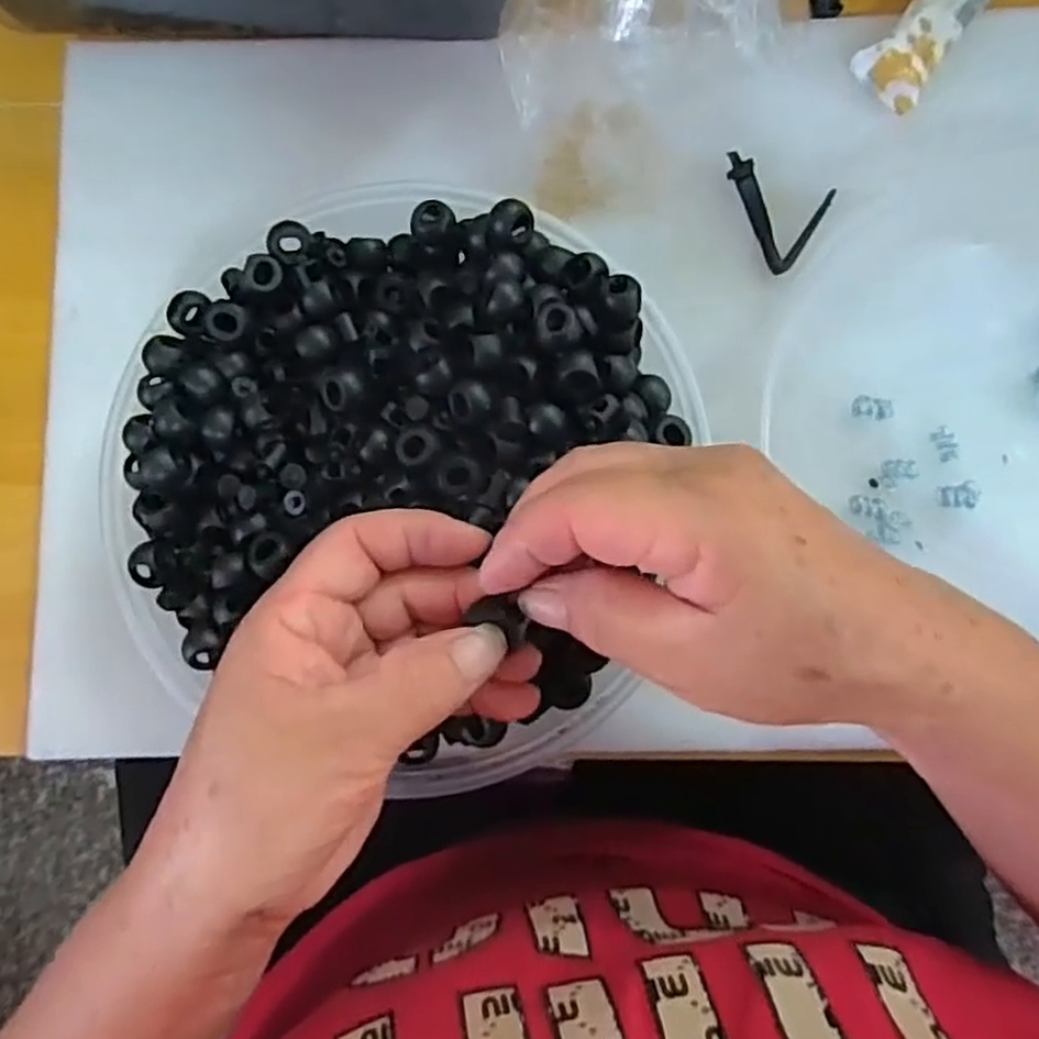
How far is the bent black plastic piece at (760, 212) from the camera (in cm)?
35.2
